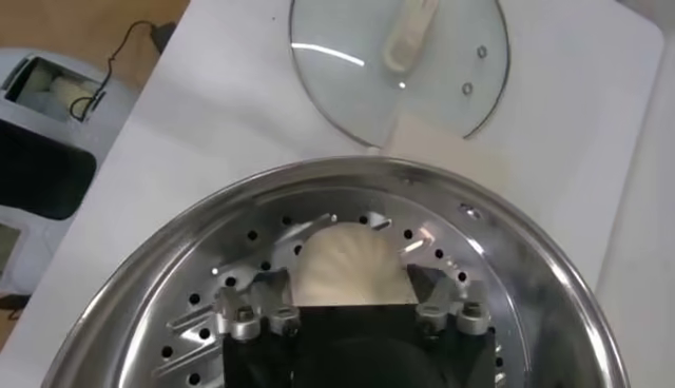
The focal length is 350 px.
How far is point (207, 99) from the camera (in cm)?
37.9
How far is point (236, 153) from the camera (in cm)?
38.0
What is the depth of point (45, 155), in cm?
73.6
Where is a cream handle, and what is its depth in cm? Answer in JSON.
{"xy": [409, 32], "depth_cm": 38.9}
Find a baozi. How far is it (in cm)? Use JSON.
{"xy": [348, 258], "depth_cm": 22.6}
